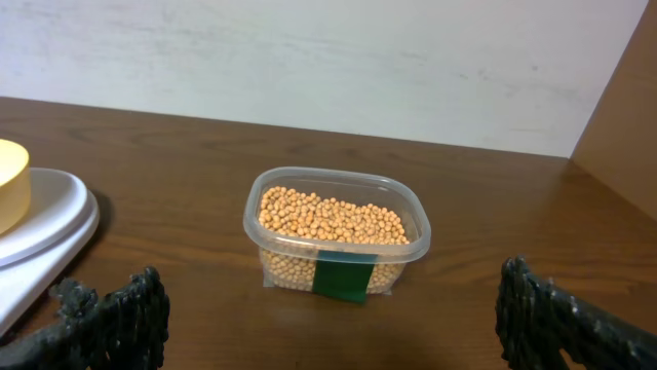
### Want the scale @ (44, 241) closer to the image centre? Push it from which side, right or left?
left

### Right or left: which direction should I push the scale @ (44, 241) to widen its gap from the photo's centre line?
left

